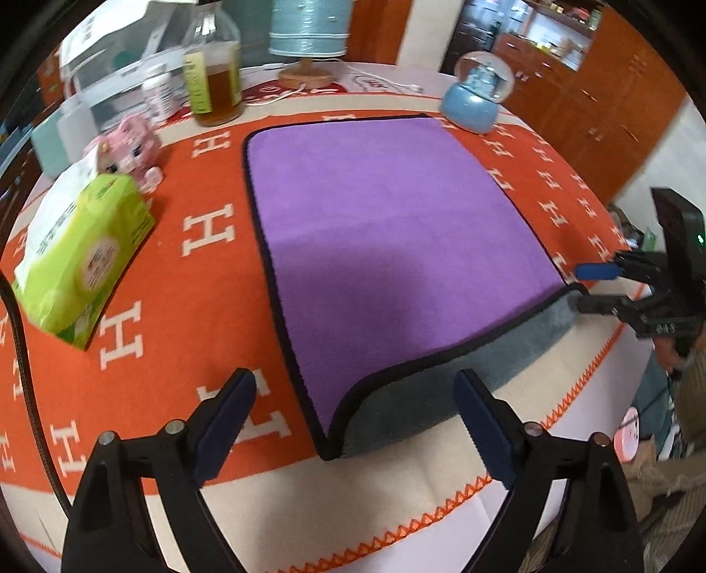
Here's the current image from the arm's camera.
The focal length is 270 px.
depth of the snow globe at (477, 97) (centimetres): 30.6
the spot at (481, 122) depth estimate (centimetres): 33.7
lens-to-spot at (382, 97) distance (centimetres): 37.6
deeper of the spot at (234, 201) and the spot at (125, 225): spot at (234, 201)
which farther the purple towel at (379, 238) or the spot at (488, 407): purple towel at (379, 238)
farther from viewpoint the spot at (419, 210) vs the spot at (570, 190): spot at (570, 190)
